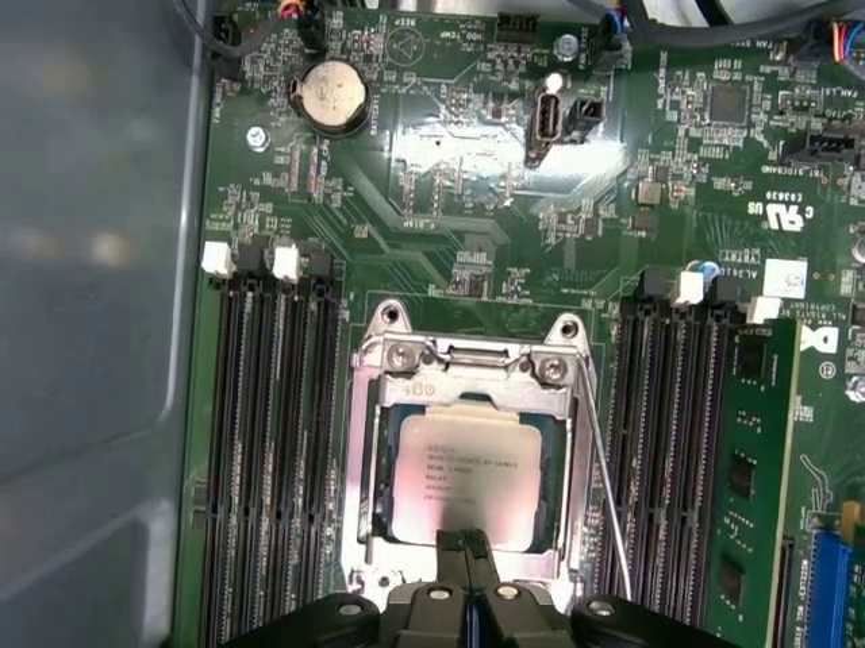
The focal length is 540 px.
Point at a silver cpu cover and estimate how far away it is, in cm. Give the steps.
Position in the image: (466, 465)
Opposite edges: (348, 451), (588, 466)
Apparent size = √((588 − 348)² + (466 − 451)²) = 240 px
Real size ≈ 7.5 cm
Depth = focal length × real size / apparent size = 540 × 7.5 / 240 = 16.9 cm
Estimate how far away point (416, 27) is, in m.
0.17
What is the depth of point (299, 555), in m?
0.17
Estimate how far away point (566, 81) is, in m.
0.17
